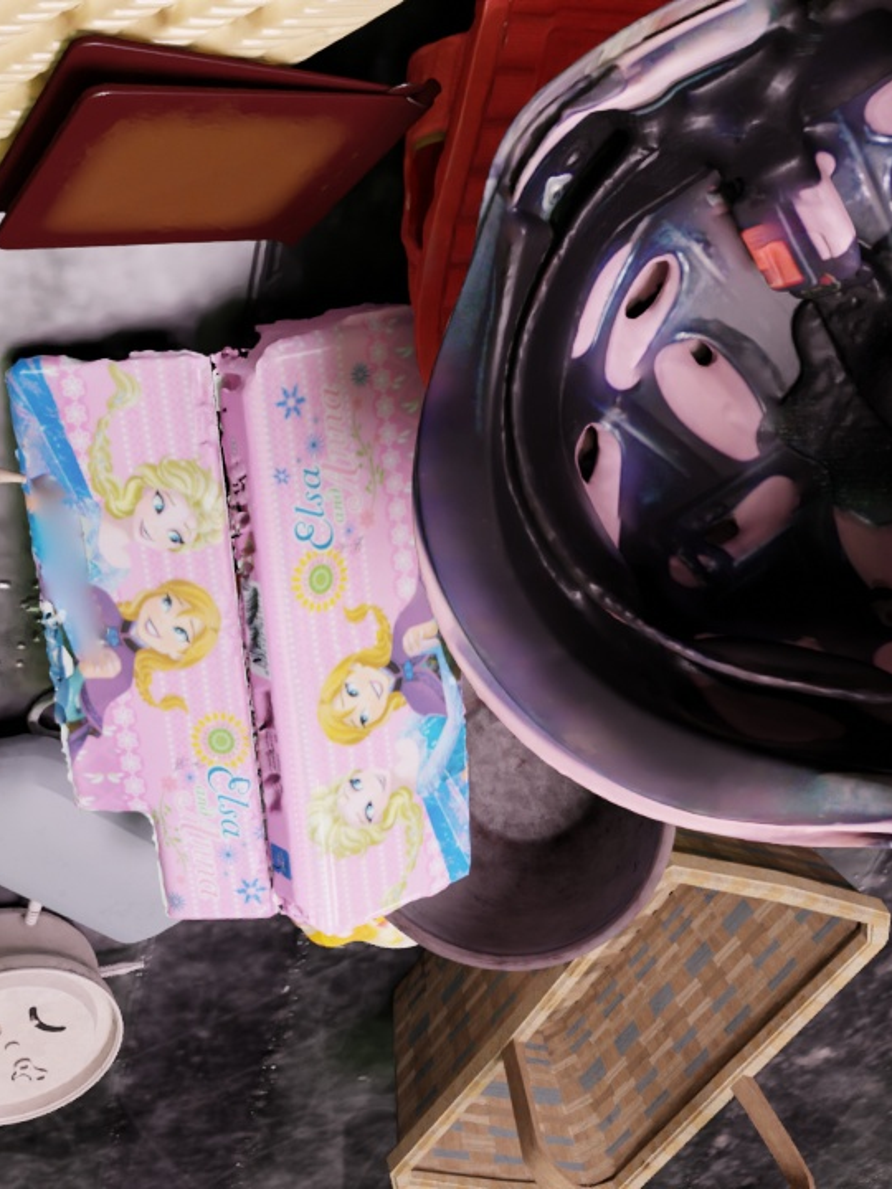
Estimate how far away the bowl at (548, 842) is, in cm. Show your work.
Opposite edges: (459, 683), (674, 835)
Physical size ≈ 11.3 cm
Size in pixels = √((674 - 459)² + (835 - 683)²) = 263 px
Focal length ≈ 1520 px
Depth = focal length · physical size / size in pixels = 1520 · 11.3 / 263 = 65.3 cm
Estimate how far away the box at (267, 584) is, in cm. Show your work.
Opposite edges: (270, 325), (354, 941)
Physical size ≈ 22.8 cm
Size in pixels = √((354 - 270)² + (941 - 325)²) = 622 px
Depth = focal length · physical size / size in pixels = 1520 · 22.8 / 622 = 55.7 cm
